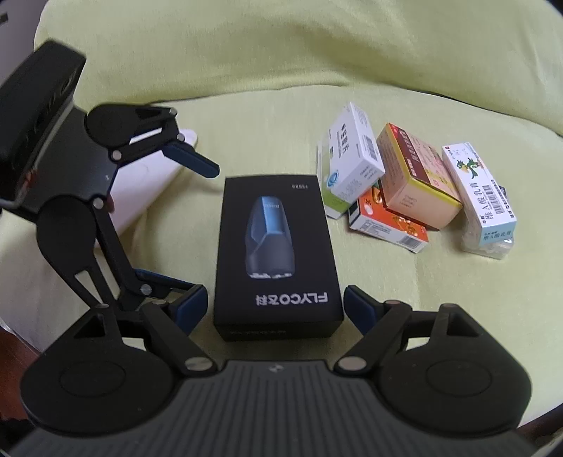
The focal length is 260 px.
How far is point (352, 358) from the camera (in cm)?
5.7
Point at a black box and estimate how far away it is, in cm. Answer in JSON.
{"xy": [276, 283], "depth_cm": 12.9}
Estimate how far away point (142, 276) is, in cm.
14.5
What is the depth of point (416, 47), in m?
0.372
